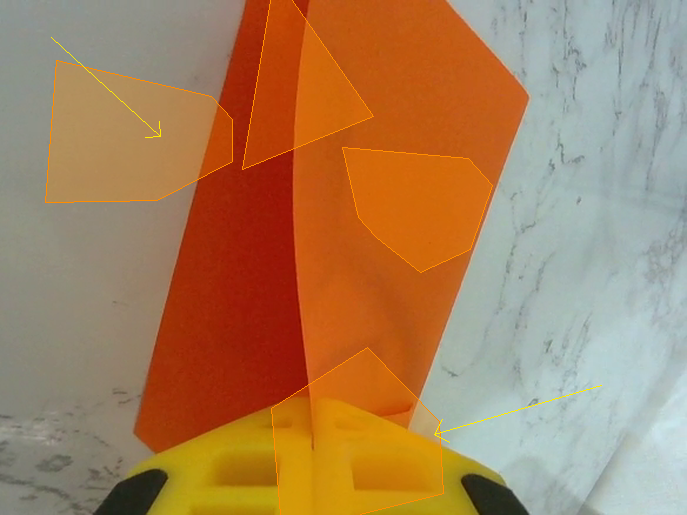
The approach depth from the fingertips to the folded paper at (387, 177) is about 4.4 cm.
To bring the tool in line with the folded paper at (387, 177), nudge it right.
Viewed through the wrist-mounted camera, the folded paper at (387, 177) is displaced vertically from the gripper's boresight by 3.9 cm up.
